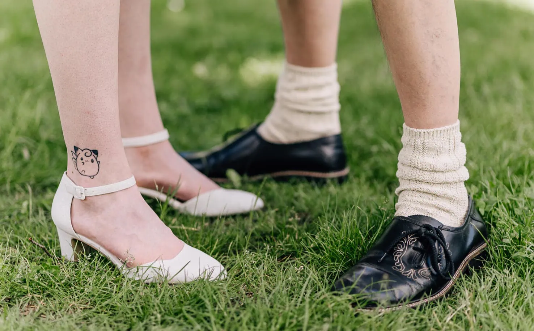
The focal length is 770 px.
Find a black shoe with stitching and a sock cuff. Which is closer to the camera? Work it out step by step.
Black shoe with stitching: at (272, 158), depth ~ 133.3 cm
Sock cuff: at (430, 133), depth ~ 97.4 cm
Compare the depths: 97.4 < 133.3
Closer: sock cuff
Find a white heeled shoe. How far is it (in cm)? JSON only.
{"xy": [146, 271], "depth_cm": 98.0}
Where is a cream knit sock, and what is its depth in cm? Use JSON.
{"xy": [432, 175], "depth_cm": 98.2}
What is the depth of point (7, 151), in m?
1.32
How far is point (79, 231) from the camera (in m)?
1.00
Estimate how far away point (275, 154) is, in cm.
133.0
